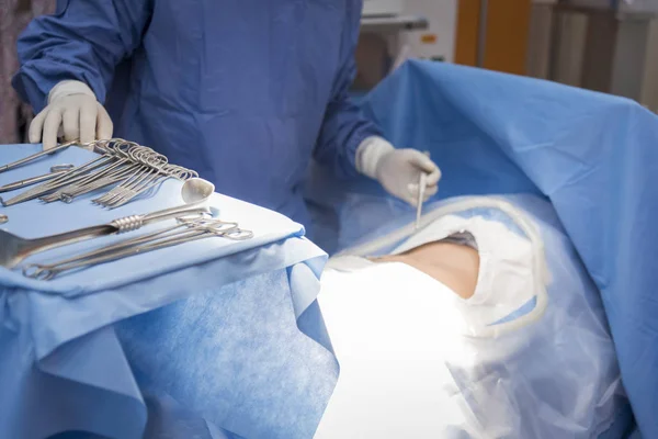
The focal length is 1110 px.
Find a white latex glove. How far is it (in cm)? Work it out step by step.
Position in the image: (397, 169)
Edge pixels: (356, 149), (438, 189)
Apparent size = sqrt((438 - 356)^2 + (189 - 149)^2) = 91 px
True size: about 15.0 cm
Distance from the camera = focal length * true size / apparent size = 1110 * 15.0 / 91 = 183.0 cm
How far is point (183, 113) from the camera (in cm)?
170.2
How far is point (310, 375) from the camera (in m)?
1.215
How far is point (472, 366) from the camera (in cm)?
143.1
